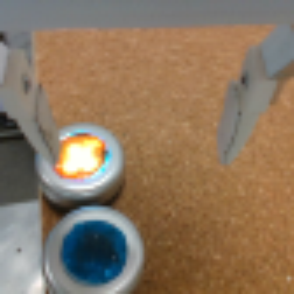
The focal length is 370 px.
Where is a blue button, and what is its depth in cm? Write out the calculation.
Position in the image: (92, 253)
Endpoints: (61, 253), (124, 253)
Apparent span = 124 - 61 = 63 px
True span ~ 4.0 cm
Depth = focal length * true span / apparent span = 370 * 4.0 / 63 = 23.5 cm
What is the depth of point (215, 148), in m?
0.34
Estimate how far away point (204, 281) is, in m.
0.27
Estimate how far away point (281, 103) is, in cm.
37.6
